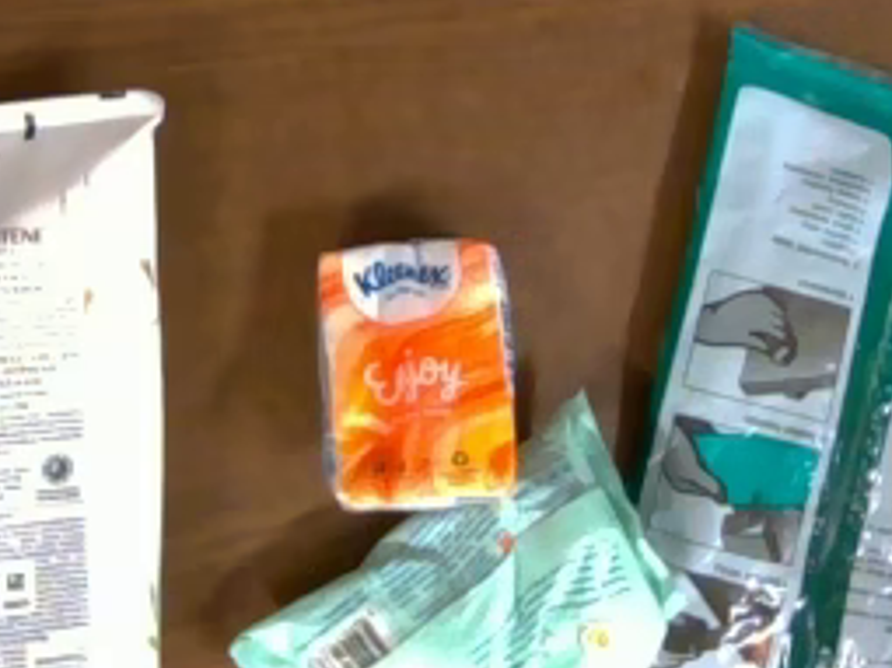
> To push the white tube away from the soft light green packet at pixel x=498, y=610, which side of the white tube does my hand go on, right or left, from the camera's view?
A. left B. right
B. right
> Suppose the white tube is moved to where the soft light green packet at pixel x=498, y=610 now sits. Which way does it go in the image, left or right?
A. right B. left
A. right
